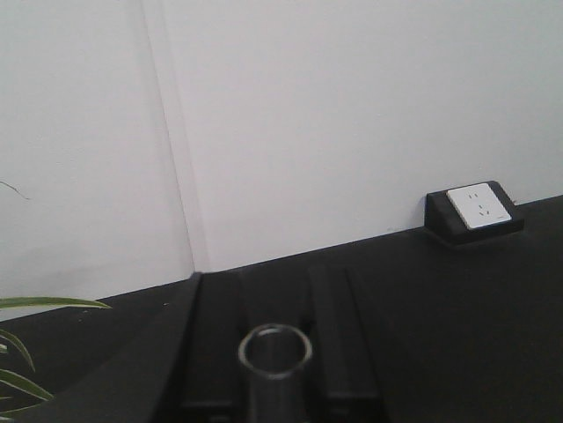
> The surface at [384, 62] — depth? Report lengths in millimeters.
723 millimeters
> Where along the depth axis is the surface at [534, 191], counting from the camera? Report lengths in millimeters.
904 millimeters
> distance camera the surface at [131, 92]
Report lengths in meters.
0.638 meters
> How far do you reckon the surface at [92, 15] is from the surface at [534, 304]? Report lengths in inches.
28.9 inches
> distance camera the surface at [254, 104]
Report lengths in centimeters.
69.1 centimeters
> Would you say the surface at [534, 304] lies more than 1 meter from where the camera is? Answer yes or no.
no
